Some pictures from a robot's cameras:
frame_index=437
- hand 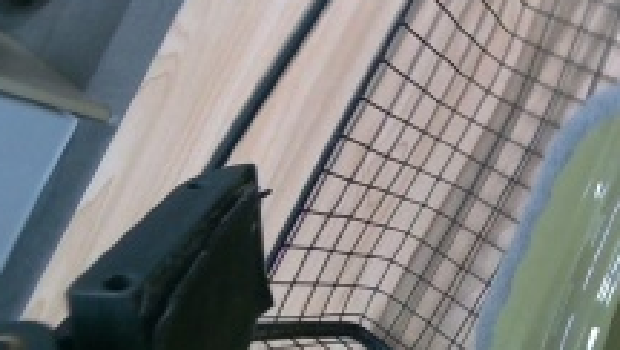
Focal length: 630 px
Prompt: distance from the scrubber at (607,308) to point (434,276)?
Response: 9.0 cm

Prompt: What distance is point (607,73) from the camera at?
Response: 21.9 cm

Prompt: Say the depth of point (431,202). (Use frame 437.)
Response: 25.4 cm

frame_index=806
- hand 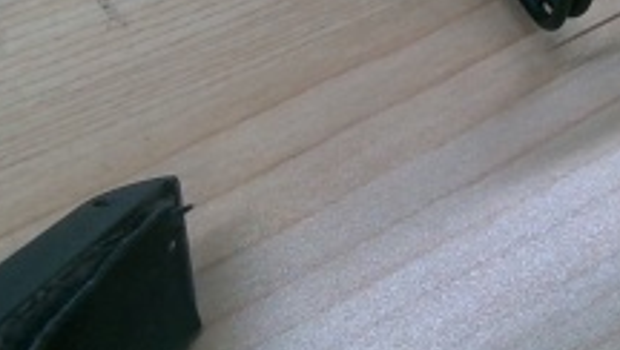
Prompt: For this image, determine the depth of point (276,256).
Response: 10.3 cm

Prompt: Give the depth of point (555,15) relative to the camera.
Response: 10.0 cm

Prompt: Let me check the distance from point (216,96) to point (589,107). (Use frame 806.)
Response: 6.7 cm

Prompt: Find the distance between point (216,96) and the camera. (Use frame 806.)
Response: 11.8 cm

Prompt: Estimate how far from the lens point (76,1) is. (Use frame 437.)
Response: 170.1 cm

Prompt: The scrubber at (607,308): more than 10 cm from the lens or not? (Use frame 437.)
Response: yes

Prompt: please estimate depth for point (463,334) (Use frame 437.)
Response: 23.4 cm

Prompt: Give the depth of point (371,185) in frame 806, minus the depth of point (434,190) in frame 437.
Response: -14.9 cm

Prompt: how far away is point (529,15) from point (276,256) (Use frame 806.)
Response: 6.5 cm

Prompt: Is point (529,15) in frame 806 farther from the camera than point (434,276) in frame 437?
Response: no

